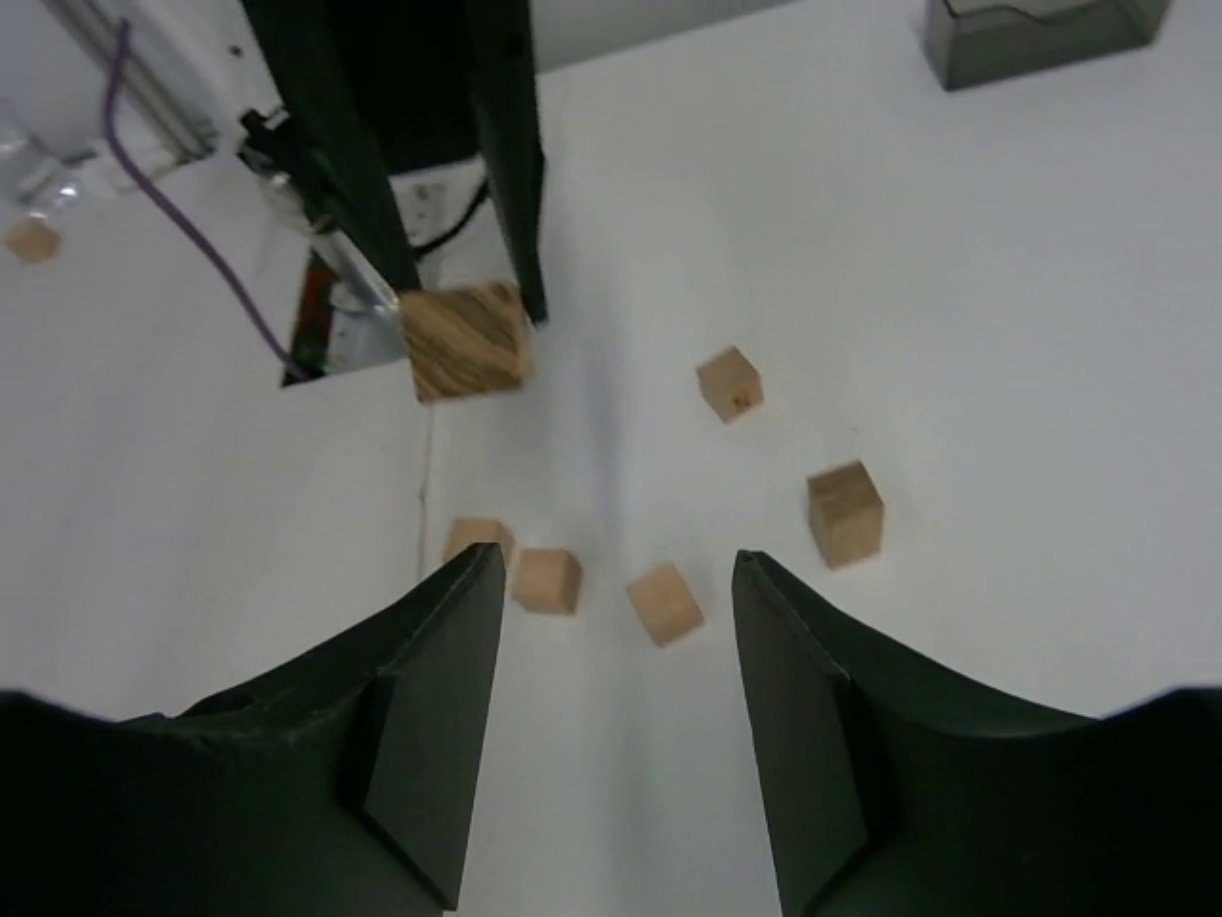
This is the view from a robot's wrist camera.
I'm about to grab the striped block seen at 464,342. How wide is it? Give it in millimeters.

33 mm

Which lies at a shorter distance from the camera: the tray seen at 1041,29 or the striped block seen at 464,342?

the striped block

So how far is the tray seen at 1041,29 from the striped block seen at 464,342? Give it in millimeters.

578 mm

